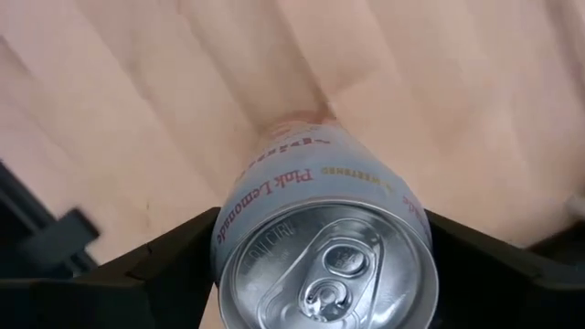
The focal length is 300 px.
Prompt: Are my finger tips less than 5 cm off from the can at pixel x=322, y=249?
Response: Yes

